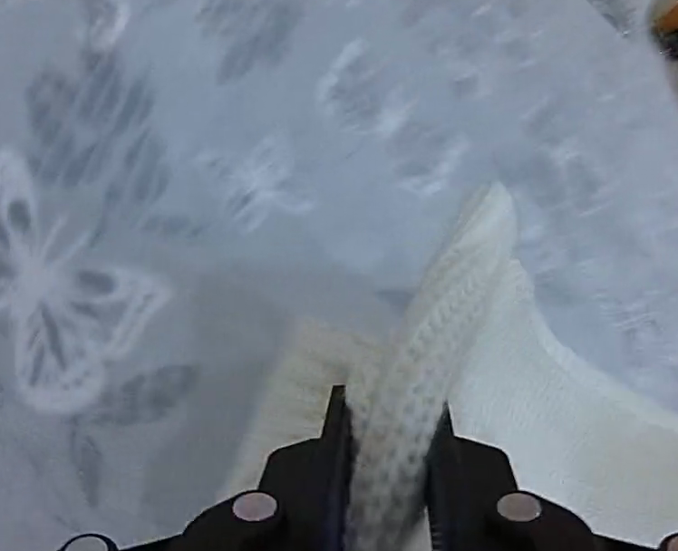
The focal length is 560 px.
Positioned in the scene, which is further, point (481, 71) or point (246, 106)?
point (481, 71)

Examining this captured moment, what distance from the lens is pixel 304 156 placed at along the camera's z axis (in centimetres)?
36.9

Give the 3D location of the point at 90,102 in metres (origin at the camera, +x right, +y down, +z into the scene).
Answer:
(-0.151, -0.101, 0.300)

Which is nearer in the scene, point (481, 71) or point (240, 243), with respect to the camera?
point (240, 243)

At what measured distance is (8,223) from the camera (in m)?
0.245

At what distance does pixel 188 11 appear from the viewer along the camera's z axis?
0.381 metres

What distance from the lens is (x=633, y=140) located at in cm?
77.9

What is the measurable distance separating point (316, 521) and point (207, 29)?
0.387 m

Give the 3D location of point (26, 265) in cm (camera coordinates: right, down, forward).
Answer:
(-15.3, -0.3, 24.2)

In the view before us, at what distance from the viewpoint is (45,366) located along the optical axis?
0.741ft

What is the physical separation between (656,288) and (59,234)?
606 mm

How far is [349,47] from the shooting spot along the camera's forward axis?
0.467 metres

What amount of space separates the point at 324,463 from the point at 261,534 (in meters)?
0.021

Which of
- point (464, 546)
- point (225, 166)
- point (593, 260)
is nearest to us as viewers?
point (464, 546)

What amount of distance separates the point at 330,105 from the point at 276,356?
21.4 cm

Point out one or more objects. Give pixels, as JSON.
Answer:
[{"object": "white knit garment", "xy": [581, 444]}]

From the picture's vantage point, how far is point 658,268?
0.610 m

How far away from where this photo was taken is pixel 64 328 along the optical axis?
0.778 feet
